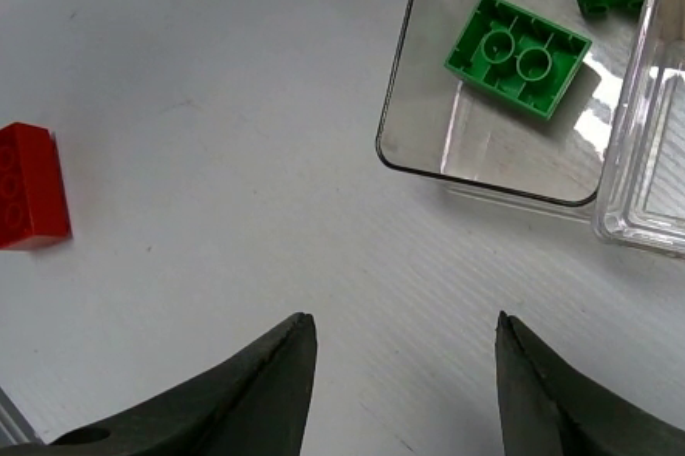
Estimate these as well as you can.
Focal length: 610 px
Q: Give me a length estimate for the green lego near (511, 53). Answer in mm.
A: Maybe 46 millimetres.
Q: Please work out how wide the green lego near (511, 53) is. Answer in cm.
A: Around 3.2 centimetres, I'd say.
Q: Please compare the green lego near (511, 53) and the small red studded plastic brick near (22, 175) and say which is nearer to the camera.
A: That would be the green lego.
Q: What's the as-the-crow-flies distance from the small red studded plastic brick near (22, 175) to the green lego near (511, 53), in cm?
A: ~26.7 centimetres
